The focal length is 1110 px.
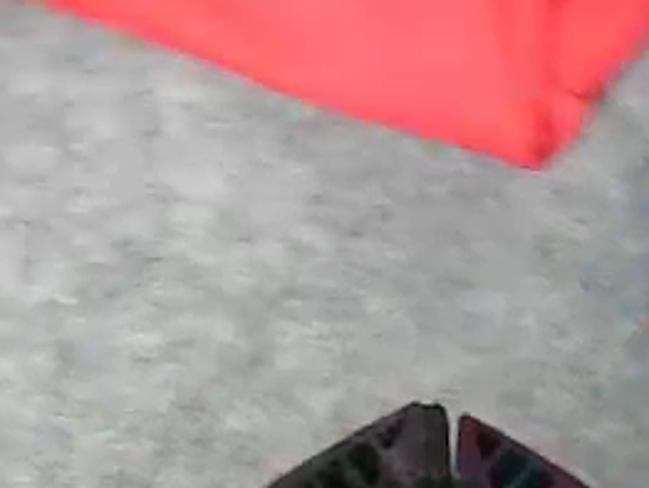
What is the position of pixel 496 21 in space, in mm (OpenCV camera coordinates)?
(29, -38, 189)

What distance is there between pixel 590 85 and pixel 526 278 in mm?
49

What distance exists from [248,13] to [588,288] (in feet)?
0.287

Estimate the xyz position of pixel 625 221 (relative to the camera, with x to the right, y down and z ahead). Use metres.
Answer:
(0.061, -0.005, 0.222)

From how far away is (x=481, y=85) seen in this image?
194mm

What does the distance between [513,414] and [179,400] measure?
72mm

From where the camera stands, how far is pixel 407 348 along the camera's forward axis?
0.238m

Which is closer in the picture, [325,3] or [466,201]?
[325,3]

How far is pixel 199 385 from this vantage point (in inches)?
9.77

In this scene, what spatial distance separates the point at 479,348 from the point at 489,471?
4.56 inches

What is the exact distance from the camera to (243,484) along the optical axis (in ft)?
0.837

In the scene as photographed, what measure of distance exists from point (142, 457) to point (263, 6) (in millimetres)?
108

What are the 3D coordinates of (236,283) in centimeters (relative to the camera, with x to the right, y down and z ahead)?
(-1.8, 0.8, 23.9)

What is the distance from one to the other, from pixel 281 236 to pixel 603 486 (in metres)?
0.090

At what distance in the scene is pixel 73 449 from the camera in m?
0.258

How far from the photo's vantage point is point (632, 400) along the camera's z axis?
23.4cm

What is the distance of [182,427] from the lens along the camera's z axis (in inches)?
9.92

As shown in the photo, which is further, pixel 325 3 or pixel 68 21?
pixel 68 21

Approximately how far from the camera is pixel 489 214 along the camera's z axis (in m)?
0.226

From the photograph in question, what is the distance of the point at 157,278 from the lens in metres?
0.241

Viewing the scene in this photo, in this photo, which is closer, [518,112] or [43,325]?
[518,112]
